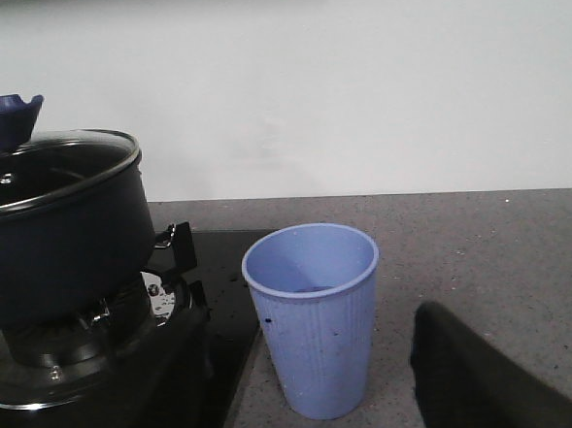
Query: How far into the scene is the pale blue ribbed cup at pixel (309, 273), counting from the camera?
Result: 33.3 cm
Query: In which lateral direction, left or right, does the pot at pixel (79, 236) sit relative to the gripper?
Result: left
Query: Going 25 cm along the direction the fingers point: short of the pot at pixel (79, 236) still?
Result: no
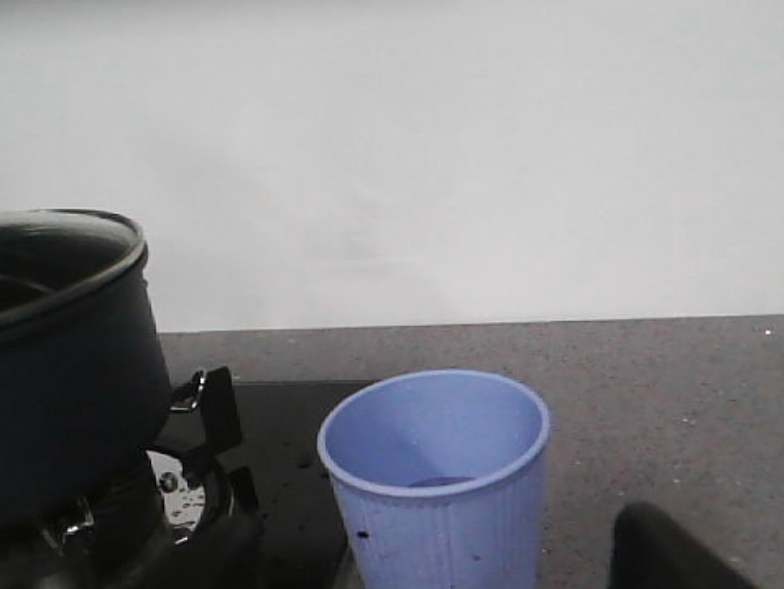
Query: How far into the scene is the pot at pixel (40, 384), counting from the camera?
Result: 29.8 cm
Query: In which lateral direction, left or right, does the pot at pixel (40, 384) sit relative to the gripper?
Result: left
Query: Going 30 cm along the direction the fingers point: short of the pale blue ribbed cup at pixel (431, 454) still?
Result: no
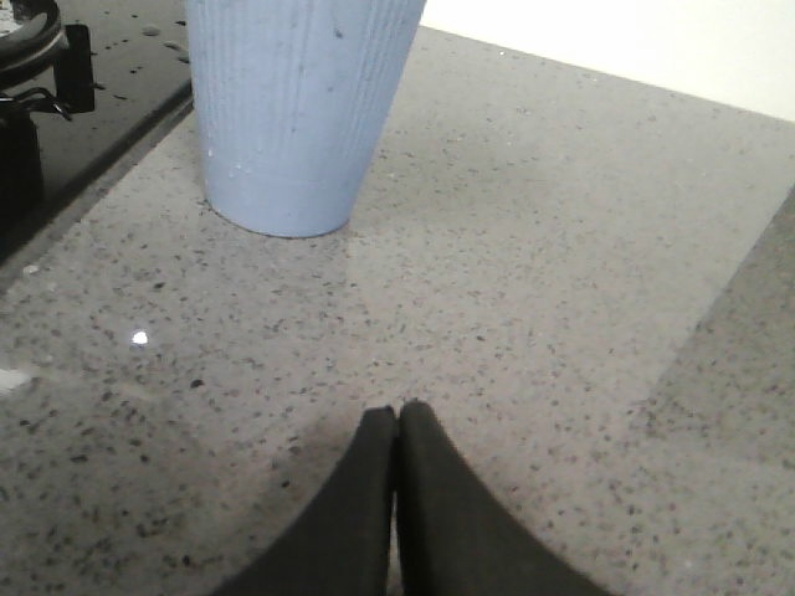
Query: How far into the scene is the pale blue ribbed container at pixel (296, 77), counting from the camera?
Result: 17.6 cm
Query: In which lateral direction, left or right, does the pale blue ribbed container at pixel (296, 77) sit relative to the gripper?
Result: left
